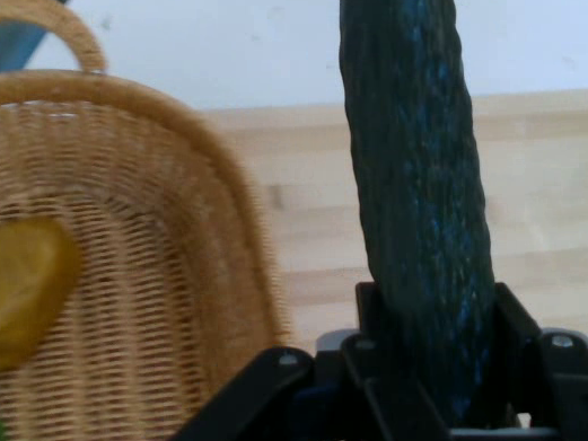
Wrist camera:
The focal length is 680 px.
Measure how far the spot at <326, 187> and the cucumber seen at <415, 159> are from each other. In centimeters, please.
33.6cm.
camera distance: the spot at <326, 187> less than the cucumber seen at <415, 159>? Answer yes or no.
No.
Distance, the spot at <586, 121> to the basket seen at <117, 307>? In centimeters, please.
37.5cm.
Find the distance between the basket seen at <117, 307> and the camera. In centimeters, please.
42.9cm.
